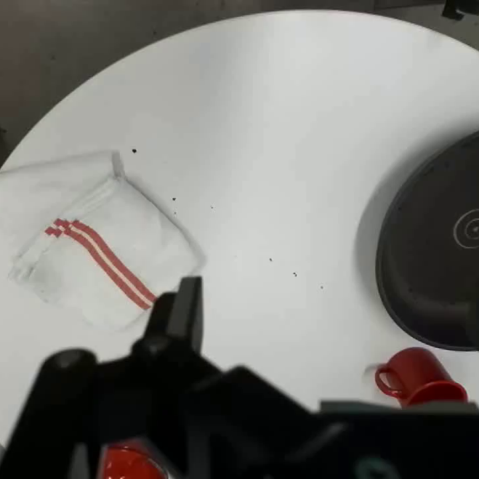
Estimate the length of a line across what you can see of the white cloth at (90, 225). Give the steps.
Physical size ≈ 17.8 cm
Endpoints: (23, 285), (133, 187)
Size in pixels = √((133 − 23)² + (285 − 187)²) = 147 px
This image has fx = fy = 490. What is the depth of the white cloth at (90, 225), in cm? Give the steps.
Depth = focal length × physical size / size in pixels = 490 × 17.8 / 147 = 59.3 cm
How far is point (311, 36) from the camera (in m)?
0.523
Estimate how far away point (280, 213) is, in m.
0.608
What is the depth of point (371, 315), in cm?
68.3
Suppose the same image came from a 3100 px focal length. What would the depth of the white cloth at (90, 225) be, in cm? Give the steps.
Depth = focal length × physical size / size in pixels = 3100 × 17.8 / 147 = 375.4 cm
